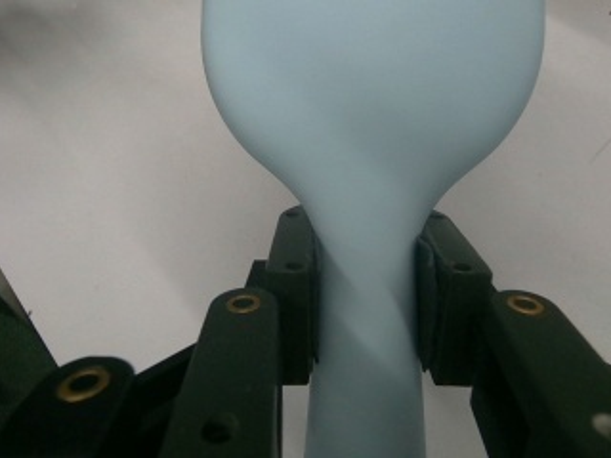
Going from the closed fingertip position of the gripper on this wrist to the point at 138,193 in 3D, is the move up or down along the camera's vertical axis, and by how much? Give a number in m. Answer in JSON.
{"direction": "up", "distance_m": 0.023}

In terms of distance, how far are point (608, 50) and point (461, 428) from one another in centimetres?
18.0

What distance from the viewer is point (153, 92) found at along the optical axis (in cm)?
22.2

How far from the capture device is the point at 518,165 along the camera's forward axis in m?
0.17

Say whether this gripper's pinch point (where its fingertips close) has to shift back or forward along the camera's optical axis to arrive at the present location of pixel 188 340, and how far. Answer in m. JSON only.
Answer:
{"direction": "forward", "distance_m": 0.052}

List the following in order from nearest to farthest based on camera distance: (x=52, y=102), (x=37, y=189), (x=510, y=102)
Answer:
(x=510, y=102) < (x=37, y=189) < (x=52, y=102)

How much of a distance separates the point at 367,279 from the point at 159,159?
14.9 cm

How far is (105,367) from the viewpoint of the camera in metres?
0.06

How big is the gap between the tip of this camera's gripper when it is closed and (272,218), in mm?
74

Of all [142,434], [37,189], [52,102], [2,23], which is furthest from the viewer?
[2,23]

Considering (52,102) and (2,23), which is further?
(2,23)

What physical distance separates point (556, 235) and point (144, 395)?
153mm

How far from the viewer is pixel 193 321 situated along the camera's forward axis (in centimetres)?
16.7

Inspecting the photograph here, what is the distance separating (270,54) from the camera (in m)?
0.07

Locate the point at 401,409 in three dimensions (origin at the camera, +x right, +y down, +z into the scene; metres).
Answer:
(0.020, 0.037, 0.085)

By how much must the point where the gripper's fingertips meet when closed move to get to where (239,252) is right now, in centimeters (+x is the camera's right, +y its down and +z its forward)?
(-4.2, 0.4, 6.4)

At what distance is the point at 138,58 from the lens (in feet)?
0.77

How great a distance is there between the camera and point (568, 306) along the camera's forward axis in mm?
143

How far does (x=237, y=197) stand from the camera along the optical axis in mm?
186

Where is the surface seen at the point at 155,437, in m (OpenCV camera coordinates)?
(-0.022, 0.031, 0.063)

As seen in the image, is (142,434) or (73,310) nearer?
(142,434)

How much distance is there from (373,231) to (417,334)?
0.02 m

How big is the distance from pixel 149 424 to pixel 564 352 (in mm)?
62

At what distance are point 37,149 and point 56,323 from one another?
0.10 meters

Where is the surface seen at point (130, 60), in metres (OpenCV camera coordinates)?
(-0.097, -0.094, 0.235)

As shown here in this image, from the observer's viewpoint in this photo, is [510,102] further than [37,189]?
No

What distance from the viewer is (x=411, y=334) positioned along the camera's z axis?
0.09 meters
